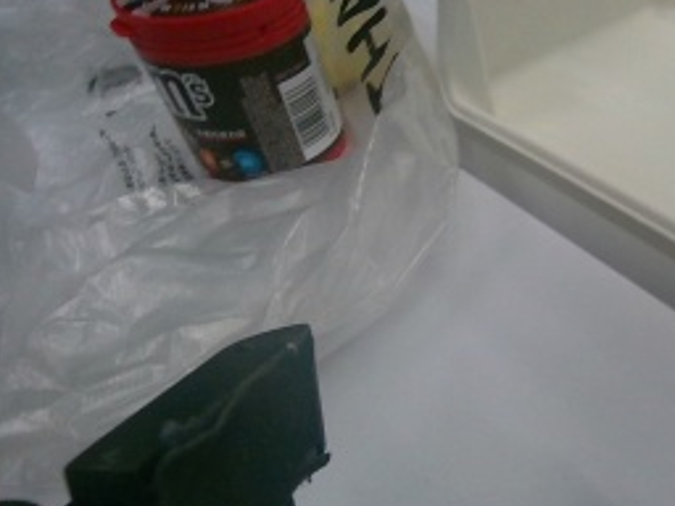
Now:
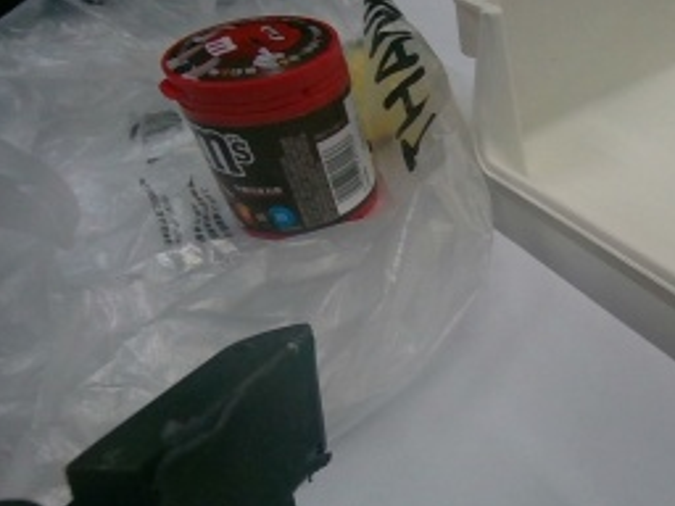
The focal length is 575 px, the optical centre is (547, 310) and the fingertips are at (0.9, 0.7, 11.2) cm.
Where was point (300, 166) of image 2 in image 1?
[263, 108]
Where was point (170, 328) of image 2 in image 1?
[134, 264]
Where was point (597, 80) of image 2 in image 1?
[565, 22]
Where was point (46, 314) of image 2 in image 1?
[7, 259]
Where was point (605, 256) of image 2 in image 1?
[579, 195]
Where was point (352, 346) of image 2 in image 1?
[317, 273]
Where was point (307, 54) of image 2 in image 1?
out of view
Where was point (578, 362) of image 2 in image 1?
[550, 292]
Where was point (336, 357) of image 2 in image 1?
[302, 284]
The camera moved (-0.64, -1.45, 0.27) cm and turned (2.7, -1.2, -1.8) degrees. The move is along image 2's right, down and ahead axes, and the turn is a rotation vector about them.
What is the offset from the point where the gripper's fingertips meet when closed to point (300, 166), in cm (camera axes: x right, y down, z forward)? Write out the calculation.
Same point in image 1: (263, 108)
Lens distortion: small
Without the rotation = (263, 108) rotated by (-2.7, 1.2, 1.8) degrees = (288, 131)
Disparity in y = 131 - 166 = -35 px
Pixels from centre = 131 - 310 = -179 px
Depth = (focal length · move down - pixels from centre · move ahead) / disparity = (575 · (-1.45) - (-179) · 0.27) / (-35) = (-833.75 - (-48.33)) / (-35) = -785.42 / (-35) = 22.4 cm
Right of the camera = (x - centre x) · depth / focal length = (300 - 547) · 22.4 / 575 = -9.6 cm
Down from the camera = (y - centre y) · depth / focal length = (166 - 310) · 22.4 / 575 = -5.6 cm
From the fingertips = (right, down, depth) - fingertips = (-9.6, -5.6, 22.4) - (0.9, 0.7, 11.2) = (-10.5, -6.3, 11.2) cm
Between the fingers? no
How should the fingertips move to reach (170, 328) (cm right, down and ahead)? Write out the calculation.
Same point in image 1: (134, 264)
Lens distortion: small
Without the rotation = (134, 264) rotated by (-2.7, 1.2, 1.8) degrees = (154, 279)
Disparity in y = 279 - 328 = -49 px
Pixels from centre = 279 - 310 = -31 px
Depth = (focal length · move down - pixels from centre · move ahead) / disparity = (575 · (-1.45) - (-31) · 0.27) / (-49) = (-833.75 - (-8.37)) / (-49) = -825.38 / (-49) = 16.8 cm
Right of the camera = (x - centre x) · depth / focal length = (170 - 547) · 16.8 / 575 = -11.0 cm
Down from the camera = (y - centre y) · depth / focal length = (328 - 310) · 16.8 / 575 = 0.5 cm
From the fingertips = (right, down, depth) - fingertips = (-11.0, 0.5, 16.8) - (0.9, 0.7, 11.2) = (-11.9, -0.2, 5.6) cm
Between the fingers? no
